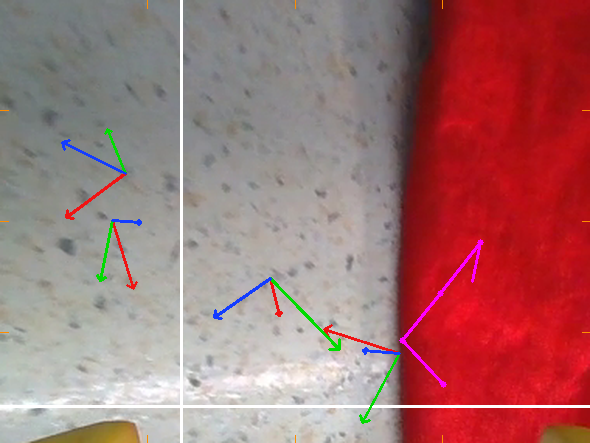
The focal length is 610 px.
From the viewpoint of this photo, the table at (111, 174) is 0.140 m away.
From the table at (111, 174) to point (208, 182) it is 0.023 m.
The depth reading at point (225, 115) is 0.147 m.
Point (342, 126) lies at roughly 0.159 m from the camera.
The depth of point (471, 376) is 0.189 m.
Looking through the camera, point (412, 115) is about 0.167 m away.
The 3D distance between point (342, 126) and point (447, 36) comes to 0.037 m.
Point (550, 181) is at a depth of 0.185 m.
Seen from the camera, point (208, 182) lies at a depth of 0.149 m.
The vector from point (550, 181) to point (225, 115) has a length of 0.104 m.
